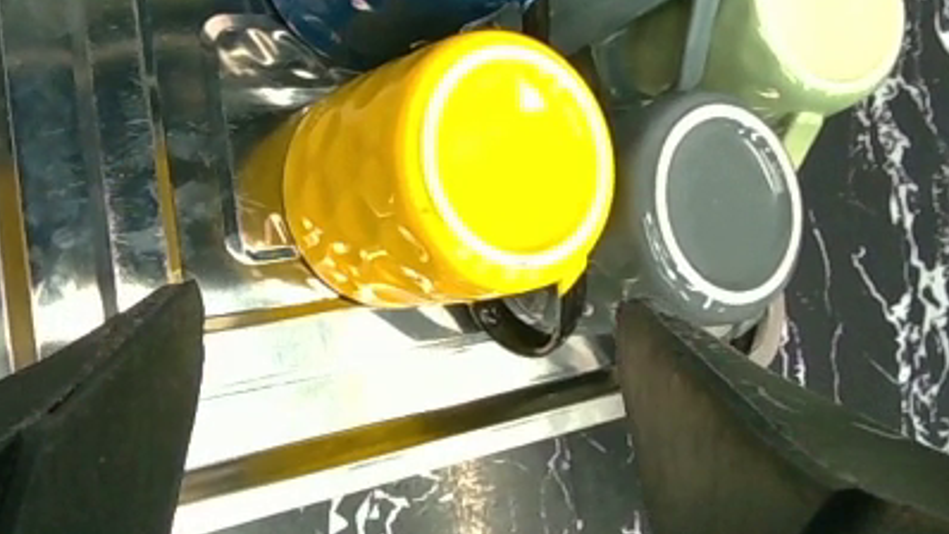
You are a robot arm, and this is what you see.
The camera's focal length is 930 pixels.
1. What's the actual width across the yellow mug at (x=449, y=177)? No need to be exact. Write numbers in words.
Seventy-nine millimetres
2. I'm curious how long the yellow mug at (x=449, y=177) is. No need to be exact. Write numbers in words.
One hundred fourteen millimetres
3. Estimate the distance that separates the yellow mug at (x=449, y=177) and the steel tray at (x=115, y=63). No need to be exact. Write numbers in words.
One hundred twenty-six millimetres
